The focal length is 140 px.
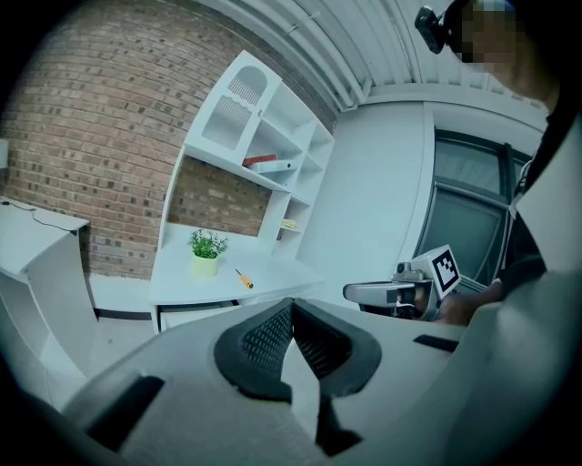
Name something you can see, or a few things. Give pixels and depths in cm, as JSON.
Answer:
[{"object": "screwdriver", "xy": [243, 279], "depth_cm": 58.3}]

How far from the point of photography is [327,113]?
1.37m

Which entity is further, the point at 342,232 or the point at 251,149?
the point at 342,232

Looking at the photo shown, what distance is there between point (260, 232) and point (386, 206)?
1104mm

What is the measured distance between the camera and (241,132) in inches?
24.00

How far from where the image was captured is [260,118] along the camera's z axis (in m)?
0.64

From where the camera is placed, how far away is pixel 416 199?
86.1cm

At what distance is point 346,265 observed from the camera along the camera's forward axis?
3.820 feet

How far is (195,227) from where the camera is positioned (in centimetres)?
86.9

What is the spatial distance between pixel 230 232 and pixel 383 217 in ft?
4.20

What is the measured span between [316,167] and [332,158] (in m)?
0.49

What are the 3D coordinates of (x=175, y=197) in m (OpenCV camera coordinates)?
(-0.750, -0.208, 0.734)

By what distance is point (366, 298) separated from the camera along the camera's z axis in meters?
0.17

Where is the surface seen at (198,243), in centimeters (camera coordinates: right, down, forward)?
(-37.1, 5.5, 49.3)

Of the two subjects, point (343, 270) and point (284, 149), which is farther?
point (343, 270)

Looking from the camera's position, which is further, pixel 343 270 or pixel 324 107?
pixel 324 107

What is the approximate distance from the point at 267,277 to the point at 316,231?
0.84m

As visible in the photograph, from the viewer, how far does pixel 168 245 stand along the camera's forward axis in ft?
1.93
